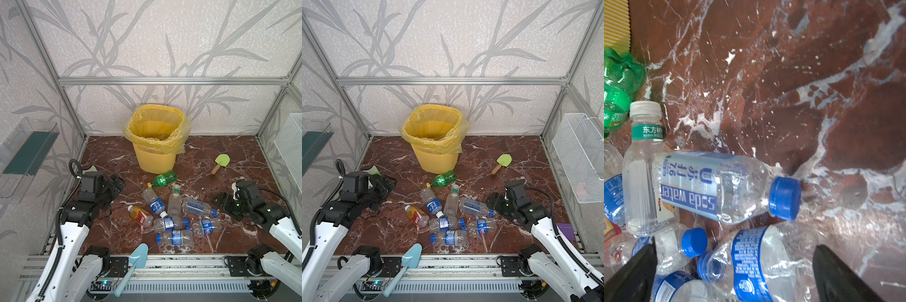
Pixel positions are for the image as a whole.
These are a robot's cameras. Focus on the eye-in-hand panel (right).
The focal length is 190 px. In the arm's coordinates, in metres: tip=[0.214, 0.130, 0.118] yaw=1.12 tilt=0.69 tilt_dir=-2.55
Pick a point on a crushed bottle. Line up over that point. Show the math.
Crushed bottle: pixel (761, 264)
Spot straight below the gripper: (780, 202)
Offset right in the picture ≈ -0.015 m
Offset up in the picture ≈ -0.055 m
Picture right, in the arm's axes = (cos(yaw), sin(yaw)) = (cos(1.12), sin(1.12)) = (0.436, 0.900)
Picture up, in the arm's axes = (-sin(yaw), cos(yaw)) = (-0.900, 0.436)
Move = offset right · picture right + offset up · picture up = -0.015 · (0.436, 0.900) + (-0.055) · (-0.900, 0.436) = (0.043, -0.037) m
Goal = tip + move = (0.214, 0.130) + (0.043, -0.037) = (0.257, 0.093) m
Length of the move = √(0.043² + (-0.037)²) = 0.057 m
Already lined up (within 0.02 m)? 0.057 ≥ 0.02, so no
